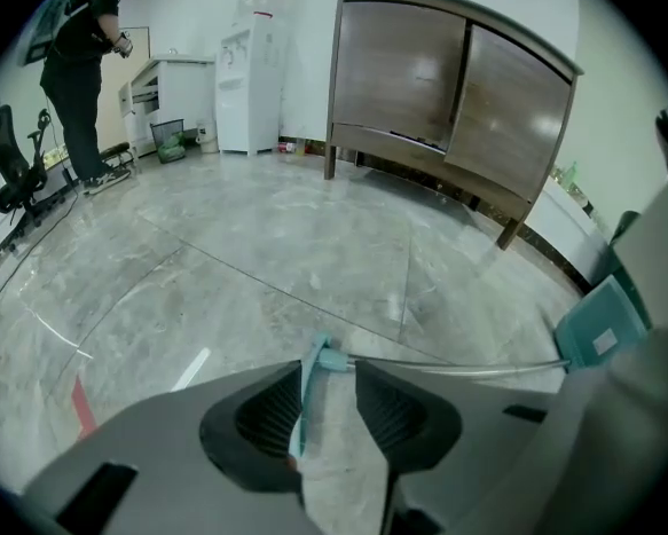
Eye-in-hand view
Query: how far between the teal grip @ 323,356 and the point at 480,254
Result: 56.8 centimetres.
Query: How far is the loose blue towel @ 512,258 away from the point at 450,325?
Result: Not visible.
